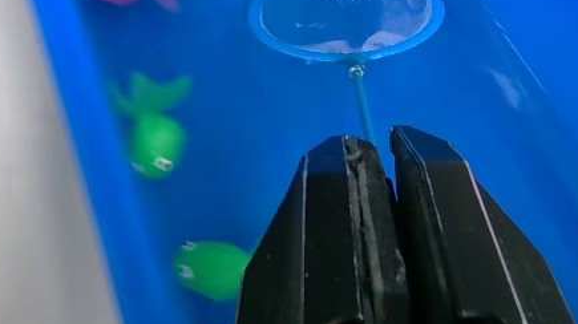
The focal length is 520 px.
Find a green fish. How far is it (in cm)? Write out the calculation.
Pixel: (157, 141)
Edge pixels: (142, 175), (150, 81)
Size in the image = sqrt((150 - 142)^2 + (175 - 81)^2) = 94 px
Actual size ≈ 3.6 cm
Depth = focal length * actual size / size in the image = 520 * 3.6 / 94 = 19.9 cm
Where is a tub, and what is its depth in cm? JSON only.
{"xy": [537, 77], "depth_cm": 22.9}
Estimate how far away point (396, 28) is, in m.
0.20
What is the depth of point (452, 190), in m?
0.07
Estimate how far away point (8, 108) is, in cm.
18.7
